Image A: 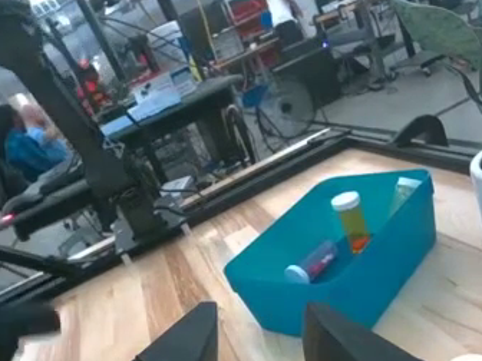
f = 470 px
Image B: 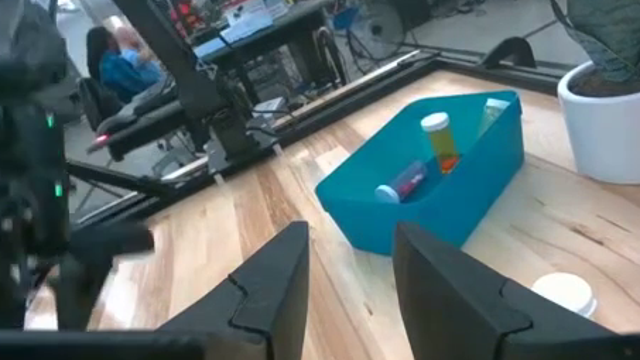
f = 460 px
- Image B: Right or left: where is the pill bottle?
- Right
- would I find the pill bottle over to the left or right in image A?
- Right
